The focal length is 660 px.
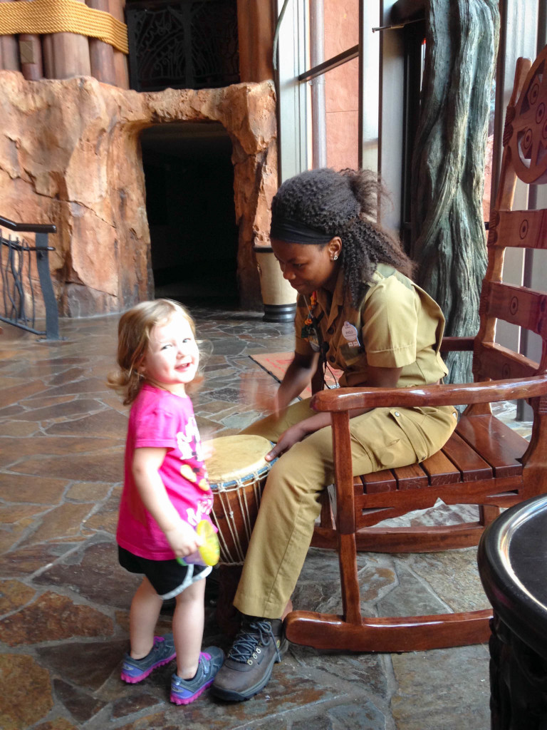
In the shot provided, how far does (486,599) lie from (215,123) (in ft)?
29.5

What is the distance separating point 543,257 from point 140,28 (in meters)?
7.69

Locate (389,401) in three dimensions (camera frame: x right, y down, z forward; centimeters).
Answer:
(31, 10, 179)

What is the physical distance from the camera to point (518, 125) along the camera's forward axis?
2312 mm

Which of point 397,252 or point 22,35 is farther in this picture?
point 22,35

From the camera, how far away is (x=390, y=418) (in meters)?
2.07

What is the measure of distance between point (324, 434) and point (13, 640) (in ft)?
3.93

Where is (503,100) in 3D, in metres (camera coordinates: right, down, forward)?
(1.23, -1.41, 3.54)

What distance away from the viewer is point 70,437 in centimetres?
414

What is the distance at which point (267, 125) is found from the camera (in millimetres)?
8617

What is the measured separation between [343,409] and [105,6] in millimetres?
8644

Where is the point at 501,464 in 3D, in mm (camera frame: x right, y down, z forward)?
(677, 296, 1968)

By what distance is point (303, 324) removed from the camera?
2406mm

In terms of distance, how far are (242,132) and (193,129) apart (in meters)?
2.01

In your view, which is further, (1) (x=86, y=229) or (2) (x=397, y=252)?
(1) (x=86, y=229)

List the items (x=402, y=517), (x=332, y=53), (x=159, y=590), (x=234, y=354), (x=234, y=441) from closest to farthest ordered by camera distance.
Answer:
(x=159, y=590) < (x=234, y=441) < (x=402, y=517) < (x=234, y=354) < (x=332, y=53)

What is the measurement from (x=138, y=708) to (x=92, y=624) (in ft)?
1.54

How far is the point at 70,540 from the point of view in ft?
9.16

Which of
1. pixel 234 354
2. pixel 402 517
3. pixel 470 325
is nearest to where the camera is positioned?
pixel 402 517

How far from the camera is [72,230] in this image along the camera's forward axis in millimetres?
8609

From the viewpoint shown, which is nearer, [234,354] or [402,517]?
[402,517]

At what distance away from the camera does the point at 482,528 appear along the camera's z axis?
8.20 ft

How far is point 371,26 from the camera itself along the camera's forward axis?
14.8 ft
